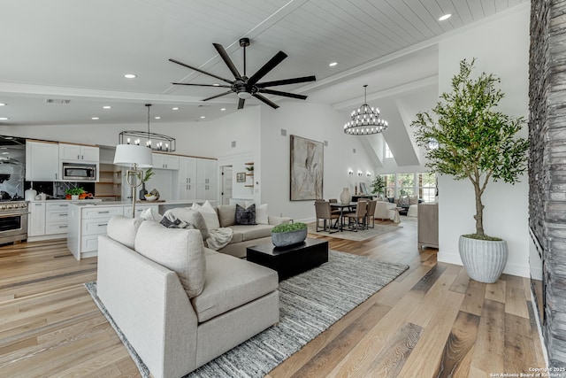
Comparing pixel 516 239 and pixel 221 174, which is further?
pixel 221 174

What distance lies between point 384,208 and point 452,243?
5.11 meters

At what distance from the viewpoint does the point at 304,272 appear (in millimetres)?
3453

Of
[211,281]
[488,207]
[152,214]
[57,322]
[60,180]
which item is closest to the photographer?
[211,281]

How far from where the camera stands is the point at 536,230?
7.23 ft

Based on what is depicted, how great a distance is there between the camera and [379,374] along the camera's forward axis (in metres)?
1.59

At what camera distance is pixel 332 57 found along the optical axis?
4.16 meters

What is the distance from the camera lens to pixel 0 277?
3252 millimetres

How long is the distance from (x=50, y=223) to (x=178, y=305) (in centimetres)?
606

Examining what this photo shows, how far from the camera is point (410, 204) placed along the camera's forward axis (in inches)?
438

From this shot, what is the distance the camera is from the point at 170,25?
2.92 meters

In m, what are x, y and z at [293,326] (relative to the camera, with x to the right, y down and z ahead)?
(0.09, 1.15, 2.13)

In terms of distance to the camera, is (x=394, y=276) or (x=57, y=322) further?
(x=394, y=276)

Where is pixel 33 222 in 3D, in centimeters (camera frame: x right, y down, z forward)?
(-523, 70, 533)

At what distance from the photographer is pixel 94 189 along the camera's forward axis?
6.73 metres

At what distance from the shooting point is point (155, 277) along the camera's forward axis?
1.52m

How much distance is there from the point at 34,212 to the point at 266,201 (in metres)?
5.10

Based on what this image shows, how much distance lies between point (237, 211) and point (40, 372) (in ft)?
10.8

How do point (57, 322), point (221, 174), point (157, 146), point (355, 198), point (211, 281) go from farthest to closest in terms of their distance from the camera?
point (355, 198) → point (221, 174) → point (157, 146) → point (57, 322) → point (211, 281)

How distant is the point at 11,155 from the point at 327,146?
8530 mm

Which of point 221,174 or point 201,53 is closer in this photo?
point 201,53

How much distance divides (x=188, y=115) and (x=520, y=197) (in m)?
7.16

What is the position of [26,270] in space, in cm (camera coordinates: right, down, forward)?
(-357, 114, 355)
